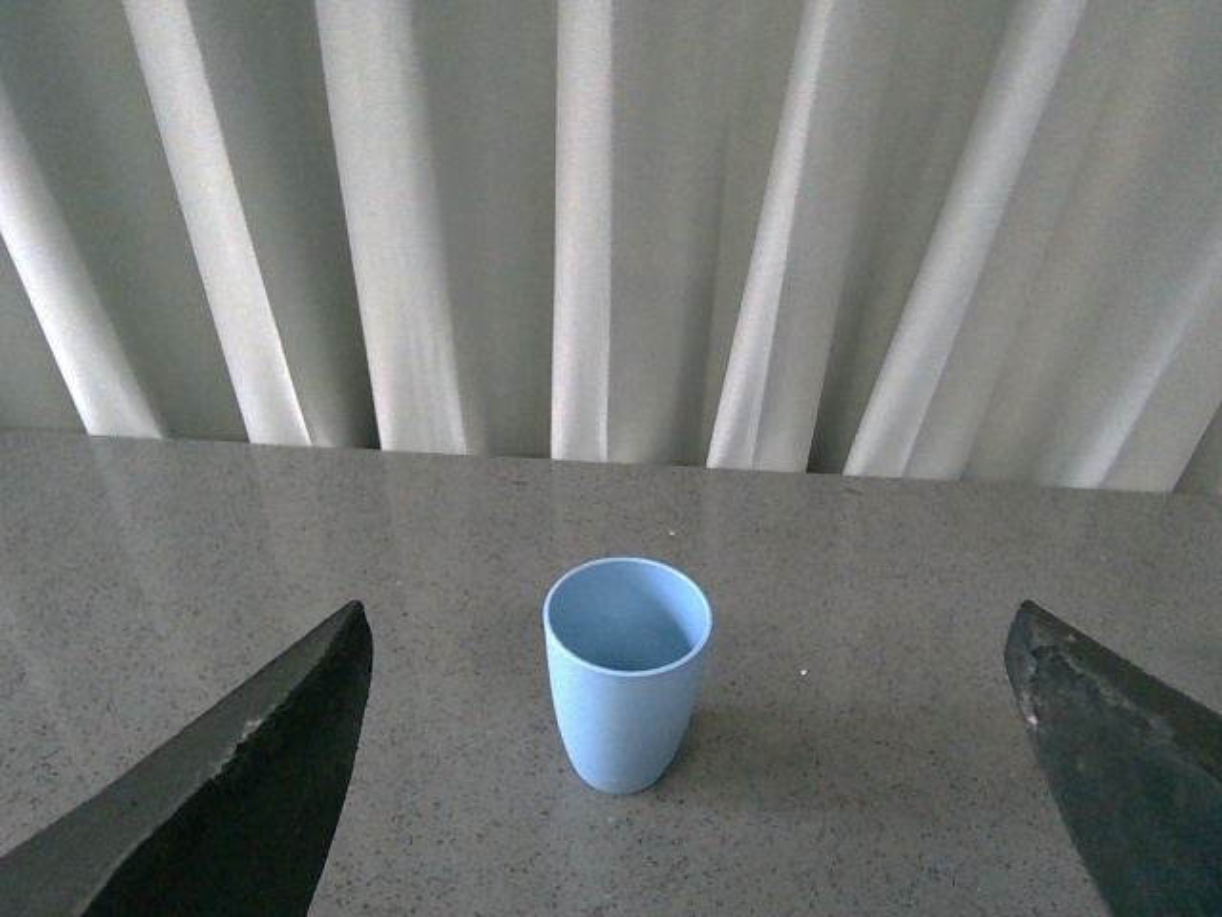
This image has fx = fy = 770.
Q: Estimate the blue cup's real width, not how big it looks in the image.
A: Looks like 7.1 cm.
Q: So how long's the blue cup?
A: Maybe 12.0 cm.
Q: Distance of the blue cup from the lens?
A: 32.3 cm, roughly.
